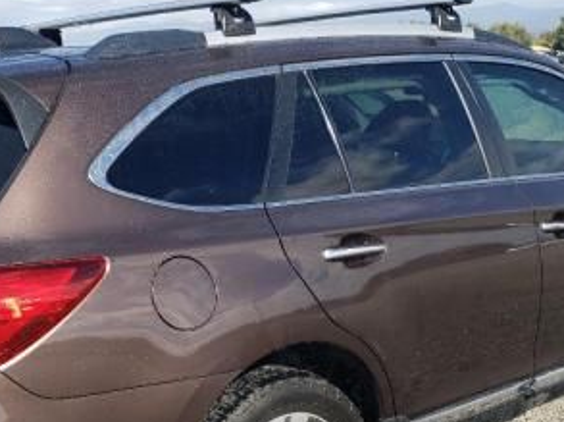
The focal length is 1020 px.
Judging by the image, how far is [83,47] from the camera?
326 cm

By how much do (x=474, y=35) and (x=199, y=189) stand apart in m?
1.68

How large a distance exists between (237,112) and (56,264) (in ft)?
2.81

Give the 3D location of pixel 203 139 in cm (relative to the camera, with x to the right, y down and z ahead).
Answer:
(-23, -21, 300)

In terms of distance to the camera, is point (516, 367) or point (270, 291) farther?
point (516, 367)

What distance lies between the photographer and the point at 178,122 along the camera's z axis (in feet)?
9.70

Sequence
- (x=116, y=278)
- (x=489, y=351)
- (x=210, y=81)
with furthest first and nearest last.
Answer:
(x=489, y=351) → (x=210, y=81) → (x=116, y=278)

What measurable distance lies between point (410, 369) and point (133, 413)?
1.12 meters

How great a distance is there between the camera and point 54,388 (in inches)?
97.1

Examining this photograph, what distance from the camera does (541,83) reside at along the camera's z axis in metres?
4.31

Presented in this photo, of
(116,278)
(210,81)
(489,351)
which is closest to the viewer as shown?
(116,278)

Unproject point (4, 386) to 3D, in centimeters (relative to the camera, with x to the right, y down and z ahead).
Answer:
(-67, 42, 240)

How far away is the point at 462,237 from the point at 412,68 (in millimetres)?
663

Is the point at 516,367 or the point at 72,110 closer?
the point at 72,110

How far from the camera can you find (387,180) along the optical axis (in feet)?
11.3

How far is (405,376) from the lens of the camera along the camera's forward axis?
3.36 m

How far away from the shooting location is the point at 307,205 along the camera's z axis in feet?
10.3

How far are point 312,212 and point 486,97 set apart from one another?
1.13 metres

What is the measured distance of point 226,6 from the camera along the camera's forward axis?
3459mm

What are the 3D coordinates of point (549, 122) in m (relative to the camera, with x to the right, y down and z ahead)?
(1.09, -0.36, 4.30)

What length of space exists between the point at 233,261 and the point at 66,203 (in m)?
0.50

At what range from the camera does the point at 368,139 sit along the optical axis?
346 cm

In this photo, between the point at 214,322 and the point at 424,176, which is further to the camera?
the point at 424,176
